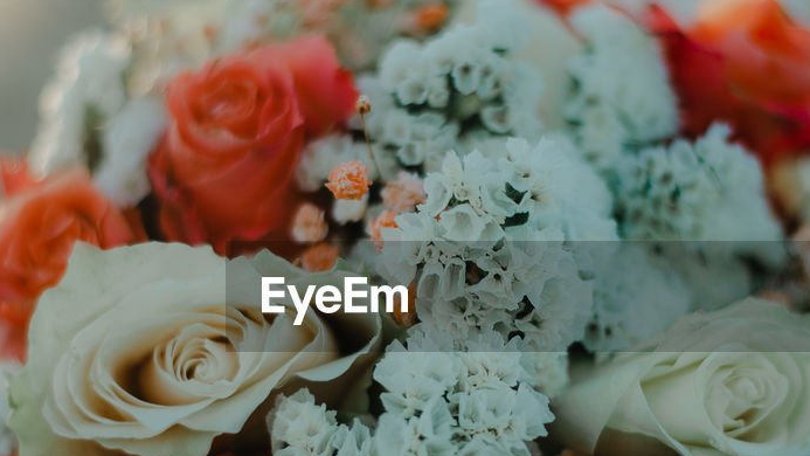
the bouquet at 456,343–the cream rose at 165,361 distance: 2.6 inches
